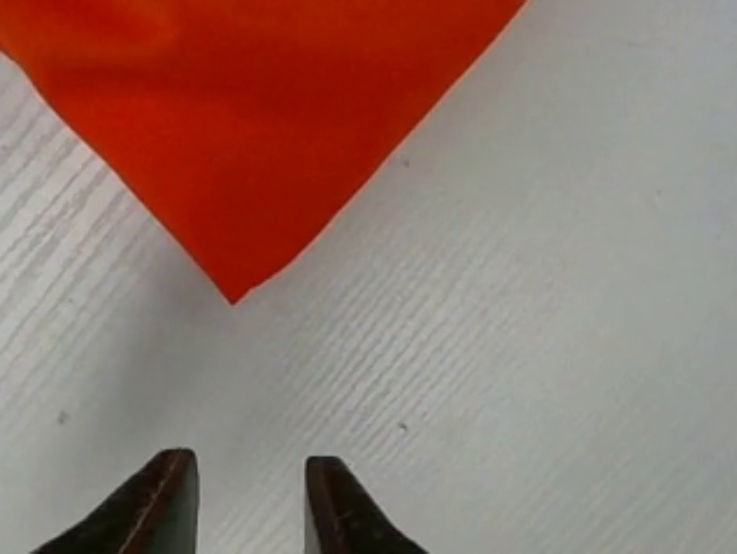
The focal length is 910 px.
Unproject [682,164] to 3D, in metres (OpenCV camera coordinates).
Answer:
(0.084, -0.030, 0.258)

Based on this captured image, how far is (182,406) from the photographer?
9.48 inches

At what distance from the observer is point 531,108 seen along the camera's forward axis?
0.249 meters

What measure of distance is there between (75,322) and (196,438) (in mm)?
45

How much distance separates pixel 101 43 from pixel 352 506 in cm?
13.7

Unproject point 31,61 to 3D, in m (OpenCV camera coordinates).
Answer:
(-0.077, -0.049, 0.206)

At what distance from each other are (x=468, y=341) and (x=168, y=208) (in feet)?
0.294

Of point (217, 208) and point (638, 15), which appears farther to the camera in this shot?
point (638, 15)

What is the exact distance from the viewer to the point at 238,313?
24.1cm

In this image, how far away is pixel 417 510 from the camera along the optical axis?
0.257m

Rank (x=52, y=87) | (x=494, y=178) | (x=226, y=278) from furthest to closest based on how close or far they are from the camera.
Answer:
(x=494, y=178)
(x=226, y=278)
(x=52, y=87)

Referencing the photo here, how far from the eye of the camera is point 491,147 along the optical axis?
24.8 cm

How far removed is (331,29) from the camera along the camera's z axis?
0.215 meters

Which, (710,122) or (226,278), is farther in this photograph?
(710,122)

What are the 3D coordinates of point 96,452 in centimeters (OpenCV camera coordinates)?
(-7.4, 4.8, 23.8)

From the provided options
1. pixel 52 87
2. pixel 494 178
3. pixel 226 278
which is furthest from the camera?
pixel 494 178

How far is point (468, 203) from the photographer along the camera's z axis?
249mm

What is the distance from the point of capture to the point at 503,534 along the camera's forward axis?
26.2 centimetres

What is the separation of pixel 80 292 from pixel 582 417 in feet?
0.471

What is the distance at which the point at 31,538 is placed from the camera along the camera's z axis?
23.7 centimetres

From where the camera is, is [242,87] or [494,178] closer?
[242,87]

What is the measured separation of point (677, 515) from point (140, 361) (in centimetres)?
16.3

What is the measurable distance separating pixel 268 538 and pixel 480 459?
6.4 cm
